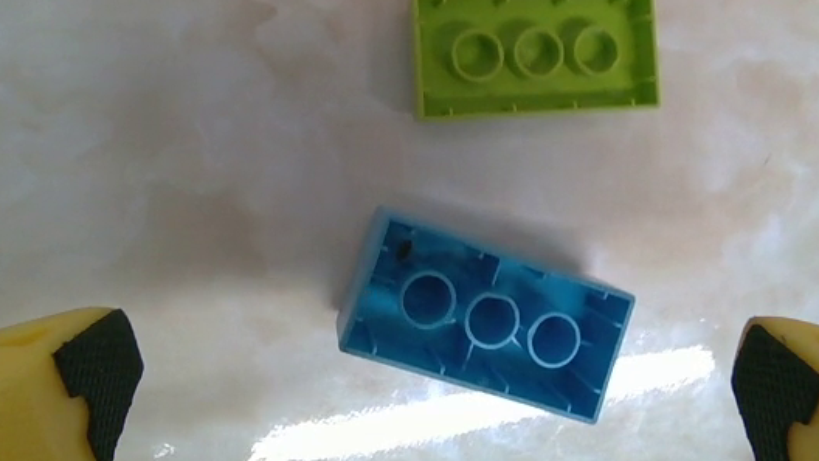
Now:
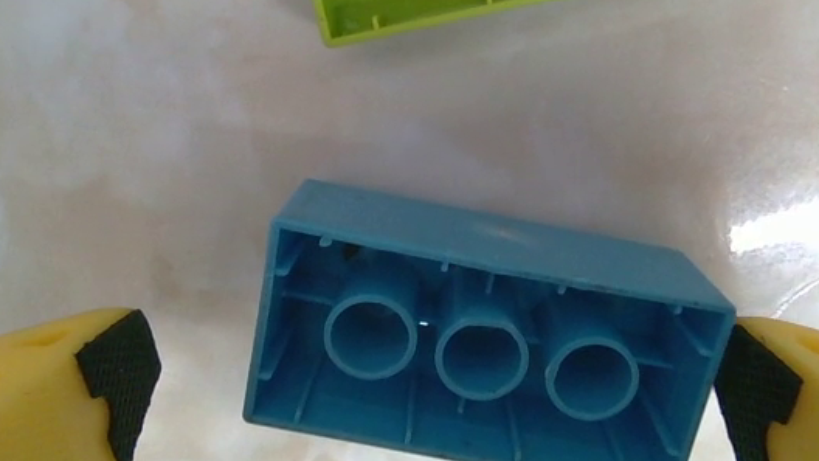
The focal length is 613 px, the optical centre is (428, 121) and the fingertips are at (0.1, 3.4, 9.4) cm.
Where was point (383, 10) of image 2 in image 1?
[450, 106]
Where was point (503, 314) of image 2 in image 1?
[506, 292]
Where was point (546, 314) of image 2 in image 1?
[528, 297]
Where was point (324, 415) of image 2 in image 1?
[389, 352]
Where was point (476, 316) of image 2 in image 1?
[492, 291]
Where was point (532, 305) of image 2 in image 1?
[519, 291]
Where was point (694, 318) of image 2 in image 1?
[608, 306]
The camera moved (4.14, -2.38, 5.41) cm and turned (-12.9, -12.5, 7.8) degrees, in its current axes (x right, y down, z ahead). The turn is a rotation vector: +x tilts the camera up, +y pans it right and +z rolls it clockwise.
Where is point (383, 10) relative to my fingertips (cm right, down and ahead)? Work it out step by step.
In image 1: (450, 106)
Lens distortion: small
With the camera's turn undone = (450, 106) rotated by (12.9, 12.5, -7.8) degrees = (578, -51)
Shift in x = 578 − 383 = 195 px
Pixels from centre = 578 − 428 = 150 px
Depth = (focal length × move right − pixels from centre × move ahead) / shift = (613 × 4.14 − 150 × 5.41) / 195 = (2537.82 − 811.5) / 195 = 1726.32 / 195 = 8.9 cm
Right of the camera = (x − centre x) × depth / focal length = (383 − 428) × 8.9 / 613 = -0.7 cm
Down from the camera = (y − centre y) × depth / focal length = (10 − 121) × 8.9 / 613 = -1.6 cm
Offset = (right, down, depth) − fingertips = (-0.7, -1.6, 8.9) − (0.1, 3.4, 9.4) = (-0.8, -5.0, -0.5) cm
Between the fingers? no
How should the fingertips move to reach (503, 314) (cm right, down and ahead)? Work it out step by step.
In image 1: (506, 292)
Lens distortion: small
With the camera's turn undone = (506, 292) rotated by (12.9, 12.5, -7.8) degrees = (657, 134)
Shift in y = 134 − 314 = -180 px
Pixels from centre = 134 − 121 = 13 px
Depth = (focal length × move down − pixels from centre × move ahead) / shift = (613 × (-2.38) − 13 × 5.41) / (-180) = (-1458.94 − 70.33) / (-180) = -1529.27 / (-180) = 8.5 cm
Right of the camera = (x − centre x) × depth / focal length = (503 − 428) × 8.5 / 613 = 1.0 cm
Down from the camera = (y − centre y) × depth / focal length = (314 − 121) × 8.5 / 613 = 2.7 cm
Offset = (right, down, depth) − fingertips = (1.0, 2.7, 8.5) − (0.1, 3.4, 9.4) = (0.9, -0.7, -0.9) cm
Between the fingers? maybe
